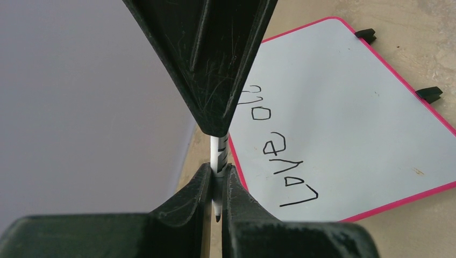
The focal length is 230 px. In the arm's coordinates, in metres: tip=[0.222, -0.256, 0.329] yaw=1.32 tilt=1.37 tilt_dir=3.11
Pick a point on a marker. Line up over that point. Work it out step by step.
Marker: pixel (219, 146)
Going straight down, the gripper lands at: (345, 199)
Offset right in the image ≈ 0.024 m (as if seen from straight overhead; perspective puts the point's pixel left of the landing spot)
Offset up in the image ≈ 0.003 m
Image right, in the arm's axes = (cos(yaw), sin(yaw)) = (cos(1.32), sin(1.32)) = (0.248, 0.969)
Image up, in the arm's axes = (-sin(yaw), cos(yaw)) = (-0.969, 0.248)
Move = offset right × image right + offset up × image up = 0.024 × (0.248, 0.969) + 0.003 × (-0.969, 0.248) = (0.003, 0.024) m
Goal = tip + move = (0.222, -0.256) + (0.003, 0.024) = (0.225, -0.232) m
Length of the move = √(0.003² + 0.024²) = 0.024 m
Lined up before the move (within 0.02 m)? 0.024 ≥ 0.02, so no
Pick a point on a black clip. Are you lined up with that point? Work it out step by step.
Black clip: pixel (429, 93)
Going straight down, the gripper lands at: (345, 199)
Offset right in the image ≈ 0.109 m
Offset up in the image ≈ 0.137 m
Image right, in the arm's axes = (cos(yaw), sin(yaw)) = (cos(1.32), sin(1.32)) = (0.248, 0.969)
Image up, in the arm's axes = (-sin(yaw), cos(yaw)) = (-0.969, 0.248)
Move = offset right × image right + offset up × image up = 0.109 × (0.248, 0.969) + 0.137 × (-0.969, 0.248) = (-0.106, 0.140) m
Goal = tip + move = (0.222, -0.256) + (-0.106, 0.140) = (0.116, -0.116) m
Length of the move = √((-0.106)² + 0.140²) = 0.176 m
Lined up (within 0.02 m)? 0.176 ≥ 0.02, so no
